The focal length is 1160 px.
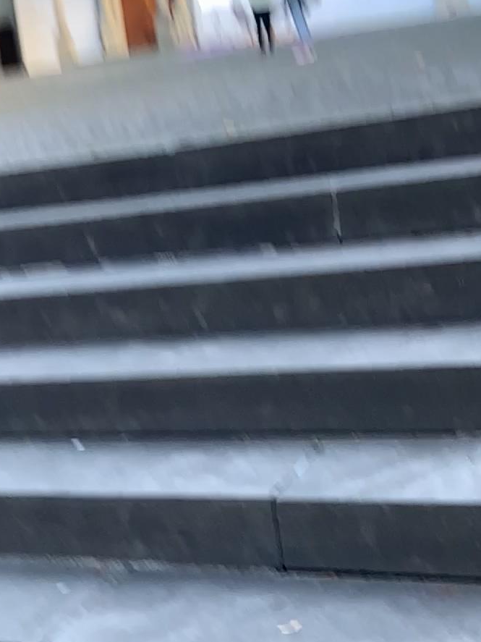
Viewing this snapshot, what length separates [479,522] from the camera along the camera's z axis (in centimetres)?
196

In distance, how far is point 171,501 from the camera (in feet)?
7.24

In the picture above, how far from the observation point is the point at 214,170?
328cm

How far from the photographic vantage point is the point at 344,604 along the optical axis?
1924 mm

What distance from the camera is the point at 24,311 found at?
2.96 metres

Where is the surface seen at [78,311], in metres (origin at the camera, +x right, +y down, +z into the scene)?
(-0.41, -0.02, 2.89)

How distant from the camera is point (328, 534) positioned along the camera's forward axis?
2072mm

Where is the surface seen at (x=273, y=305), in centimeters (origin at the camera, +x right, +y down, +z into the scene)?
(8, -3, 267)

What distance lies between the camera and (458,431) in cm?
221

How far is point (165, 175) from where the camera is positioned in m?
3.34

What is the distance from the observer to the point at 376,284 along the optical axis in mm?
2633

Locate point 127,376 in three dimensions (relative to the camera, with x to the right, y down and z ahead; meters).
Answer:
(-0.26, 0.13, 2.59)
